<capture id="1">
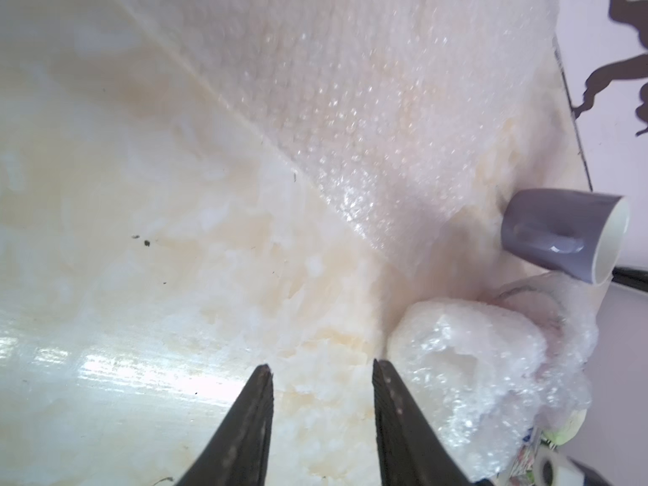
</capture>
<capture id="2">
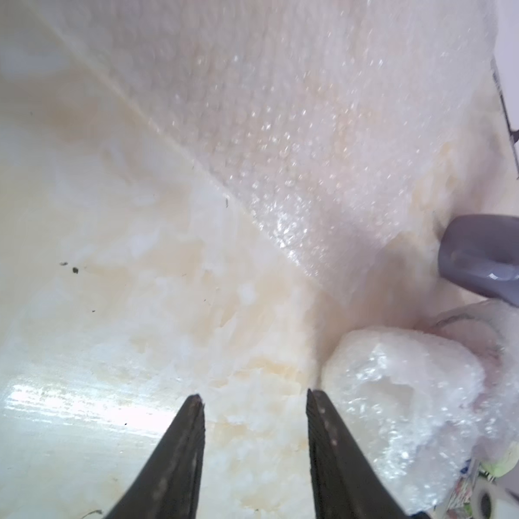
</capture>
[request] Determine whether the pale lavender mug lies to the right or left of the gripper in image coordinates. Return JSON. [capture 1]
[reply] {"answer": "right"}
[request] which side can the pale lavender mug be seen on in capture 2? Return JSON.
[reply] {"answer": "right"}
